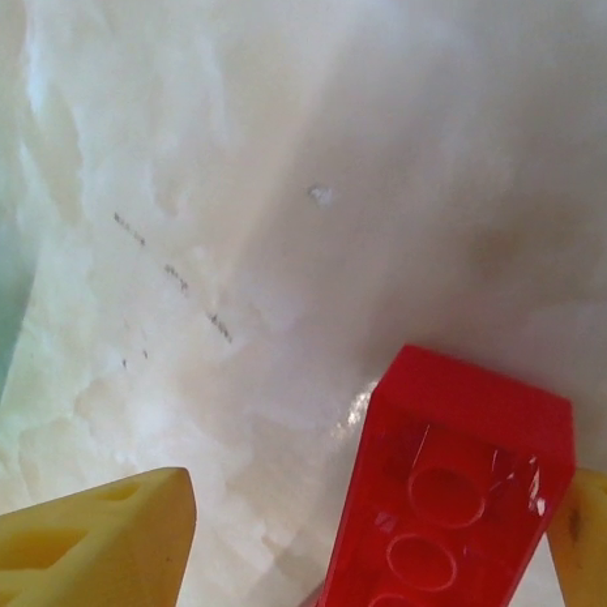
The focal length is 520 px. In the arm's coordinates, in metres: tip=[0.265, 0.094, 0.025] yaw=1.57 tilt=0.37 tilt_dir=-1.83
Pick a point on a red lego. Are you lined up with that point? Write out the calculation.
Red lego: at (466, 460)
Going straight down, the gripper lands at: (370, 493)
Error right in the picture ≈ 0.017 m
Error up in the picture ≈ 0.013 m
Picture right, in the arm's axes = (cos(yaw), sin(yaw)) = (cos(1.57), sin(1.57)) = (0.001, 1.000)
Picture up, in the arm's axes = (-sin(yaw), cos(yaw)) = (-1.000, 0.001)
Move = error right * picture right + error up * picture up = 0.017 * (0.001, 1.000) + 0.013 * (-1.000, 0.001) = (-0.013, 0.017) m
Target = tip + move = (0.265, 0.094) + (-0.013, 0.017) = (0.252, 0.111) m
Distance to move = sqrt((-0.013)^2 + 0.017^2) = 0.021 m
Lined up (within 0.02 m)? 0.021 >= 0.02, so no
